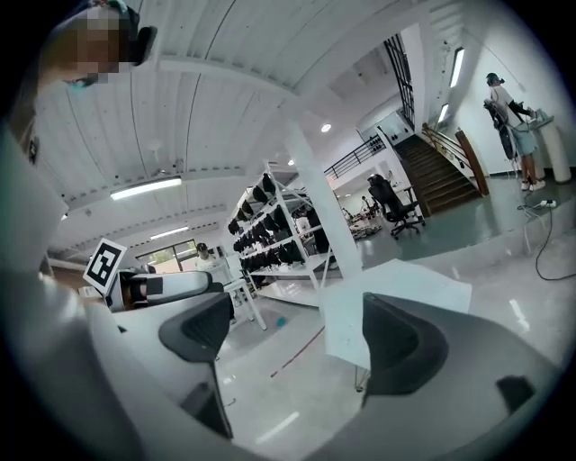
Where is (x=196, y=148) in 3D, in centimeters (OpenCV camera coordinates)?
(-153.7, -133.9, 177.5)

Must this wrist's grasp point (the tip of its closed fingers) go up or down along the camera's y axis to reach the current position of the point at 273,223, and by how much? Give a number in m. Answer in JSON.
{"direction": "up", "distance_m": 0.133}

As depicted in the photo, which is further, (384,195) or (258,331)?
(384,195)

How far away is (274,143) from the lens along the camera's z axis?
2081 millimetres

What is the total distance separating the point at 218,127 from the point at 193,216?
3.119m

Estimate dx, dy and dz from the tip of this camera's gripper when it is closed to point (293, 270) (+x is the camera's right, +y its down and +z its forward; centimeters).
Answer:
(4.2, 46.7, 162.1)

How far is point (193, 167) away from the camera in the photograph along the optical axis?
213.5 cm

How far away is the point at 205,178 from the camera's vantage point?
2393mm

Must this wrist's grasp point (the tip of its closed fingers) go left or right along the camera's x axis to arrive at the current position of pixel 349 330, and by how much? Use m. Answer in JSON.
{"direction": "right", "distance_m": 0.212}

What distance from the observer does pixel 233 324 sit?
82.21 inches

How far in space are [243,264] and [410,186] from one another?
350.0 cm

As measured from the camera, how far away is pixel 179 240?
474.3 centimetres

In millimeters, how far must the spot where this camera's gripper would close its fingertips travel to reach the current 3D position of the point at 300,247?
1354

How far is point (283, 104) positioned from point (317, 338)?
3009 millimetres

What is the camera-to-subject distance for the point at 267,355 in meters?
1.124

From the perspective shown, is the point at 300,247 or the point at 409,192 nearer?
the point at 300,247

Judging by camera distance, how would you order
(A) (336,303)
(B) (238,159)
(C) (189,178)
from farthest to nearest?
(B) (238,159), (C) (189,178), (A) (336,303)

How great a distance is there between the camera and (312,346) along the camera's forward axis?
107.3 cm

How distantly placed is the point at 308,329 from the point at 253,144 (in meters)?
3.068

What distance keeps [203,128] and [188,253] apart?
5259 mm

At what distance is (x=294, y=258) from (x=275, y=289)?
1.563 m

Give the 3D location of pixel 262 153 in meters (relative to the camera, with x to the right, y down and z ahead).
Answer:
(-0.522, -1.395, 2.272)

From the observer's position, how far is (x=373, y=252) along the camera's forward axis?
2083 millimetres

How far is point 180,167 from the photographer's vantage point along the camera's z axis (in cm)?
195.1

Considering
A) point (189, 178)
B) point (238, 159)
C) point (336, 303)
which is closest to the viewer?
point (336, 303)

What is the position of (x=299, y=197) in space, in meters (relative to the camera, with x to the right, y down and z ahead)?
(0.101, -0.407, 1.675)
